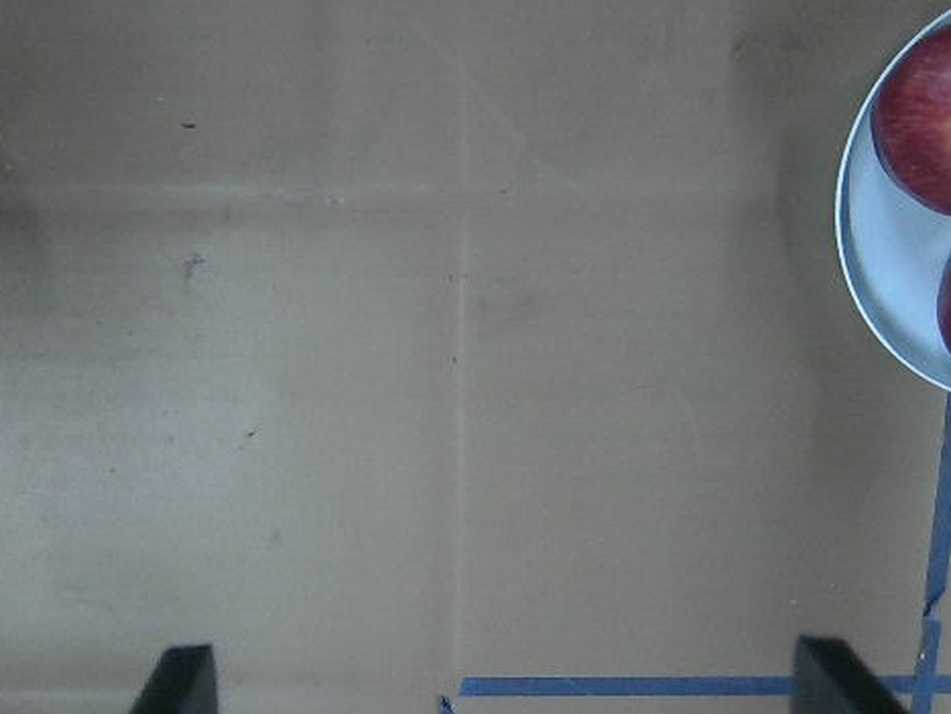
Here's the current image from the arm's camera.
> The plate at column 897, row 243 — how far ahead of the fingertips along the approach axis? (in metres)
0.262
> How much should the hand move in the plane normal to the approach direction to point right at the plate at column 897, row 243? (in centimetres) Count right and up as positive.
19.0, 6.8
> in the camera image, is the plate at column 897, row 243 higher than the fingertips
yes
